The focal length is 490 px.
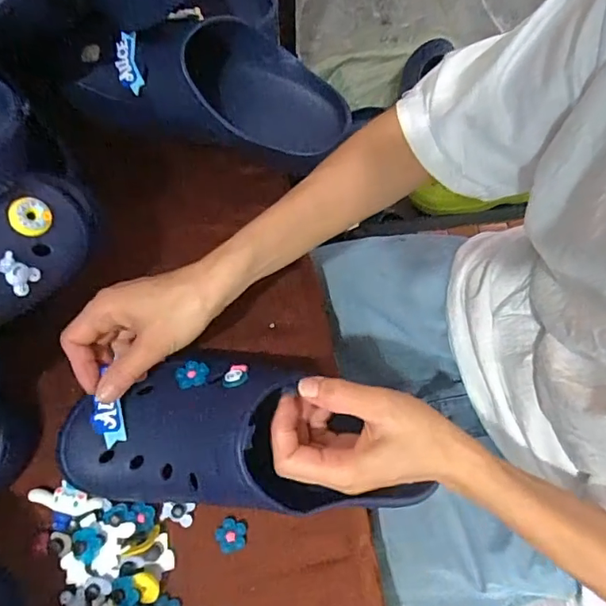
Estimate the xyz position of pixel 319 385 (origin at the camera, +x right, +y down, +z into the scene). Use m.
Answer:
(0.010, 0.053, 0.318)

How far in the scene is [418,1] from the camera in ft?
4.616

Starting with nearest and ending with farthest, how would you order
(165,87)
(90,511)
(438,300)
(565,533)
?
(565,533) → (90,511) → (165,87) → (438,300)

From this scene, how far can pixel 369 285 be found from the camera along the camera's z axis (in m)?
0.558

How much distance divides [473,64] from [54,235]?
1.048 ft

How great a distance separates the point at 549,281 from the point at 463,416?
160 mm

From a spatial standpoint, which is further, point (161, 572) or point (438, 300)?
point (438, 300)

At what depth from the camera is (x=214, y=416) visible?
0.365m

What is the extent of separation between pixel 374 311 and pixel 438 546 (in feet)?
0.797

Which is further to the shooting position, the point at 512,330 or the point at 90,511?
the point at 512,330

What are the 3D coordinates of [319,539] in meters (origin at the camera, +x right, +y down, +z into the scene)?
(0.013, 0.191, 0.398)

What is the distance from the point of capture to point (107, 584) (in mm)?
372

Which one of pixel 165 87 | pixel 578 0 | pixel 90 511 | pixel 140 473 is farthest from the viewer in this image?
pixel 165 87

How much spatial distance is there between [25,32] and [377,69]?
0.768 m

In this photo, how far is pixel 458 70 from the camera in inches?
14.39

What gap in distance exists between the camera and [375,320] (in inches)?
21.74

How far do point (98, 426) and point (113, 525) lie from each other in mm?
88

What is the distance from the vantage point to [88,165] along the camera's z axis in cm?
50.7

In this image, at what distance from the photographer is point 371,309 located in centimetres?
55.3

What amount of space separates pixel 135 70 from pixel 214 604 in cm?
45.6

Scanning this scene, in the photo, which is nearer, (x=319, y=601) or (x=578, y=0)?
(x=578, y=0)

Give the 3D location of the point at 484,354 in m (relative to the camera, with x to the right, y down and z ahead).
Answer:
(0.172, 0.049, 0.469)

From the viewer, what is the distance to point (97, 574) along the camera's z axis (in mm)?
374
